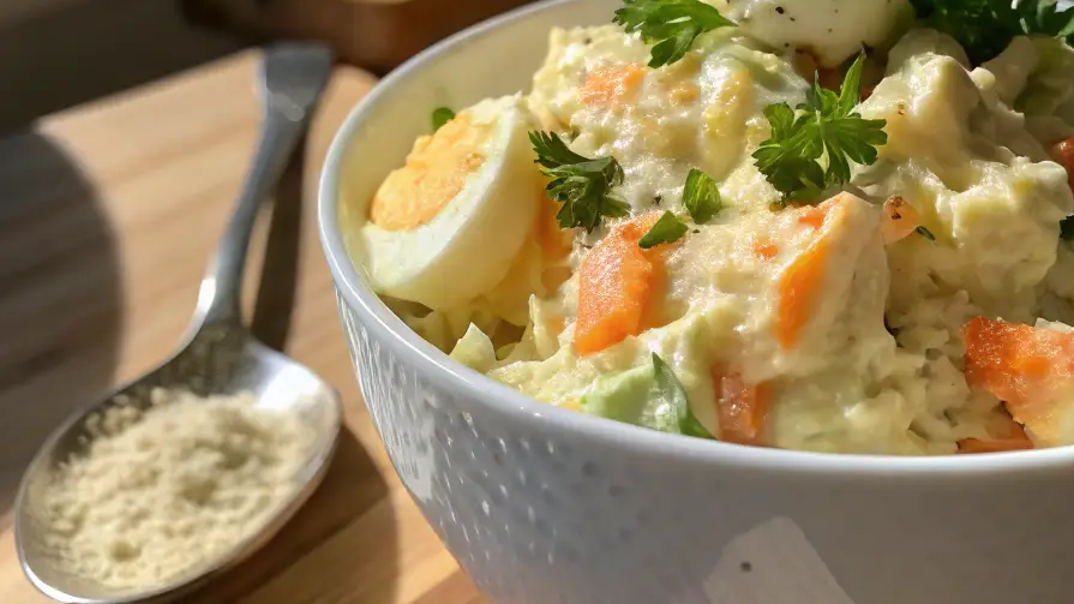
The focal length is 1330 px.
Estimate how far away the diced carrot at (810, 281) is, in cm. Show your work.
Edge pixels: (835, 198), (784, 348)
True size ≈ 2.7 cm
Size in pixels = sqrt((835 - 784)^2 + (348 - 198)^2) = 158 px
Distance = focal length * true size / size in pixels = 1330 * 2.7 / 158 = 22.7 cm
